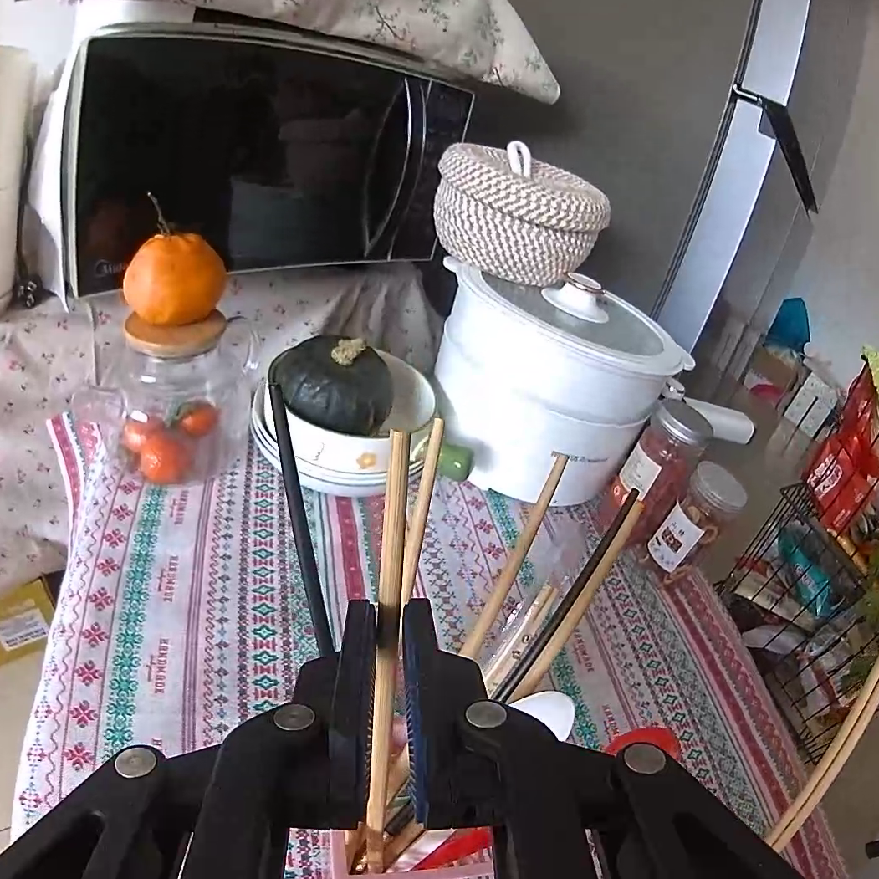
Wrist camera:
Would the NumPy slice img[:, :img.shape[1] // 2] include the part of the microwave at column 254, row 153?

yes

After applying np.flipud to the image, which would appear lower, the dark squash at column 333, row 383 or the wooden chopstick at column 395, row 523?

the dark squash

